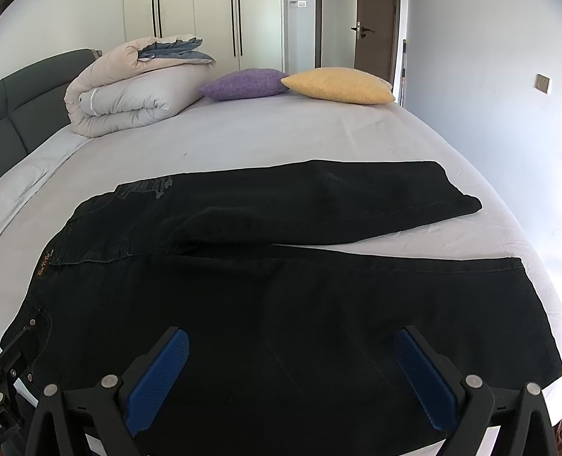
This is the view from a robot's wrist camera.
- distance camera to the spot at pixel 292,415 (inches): 6.1
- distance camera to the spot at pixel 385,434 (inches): 5.2
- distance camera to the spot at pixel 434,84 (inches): 75.2
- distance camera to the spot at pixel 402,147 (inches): 20.9
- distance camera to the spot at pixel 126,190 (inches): 17.0
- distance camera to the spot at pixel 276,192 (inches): 15.5
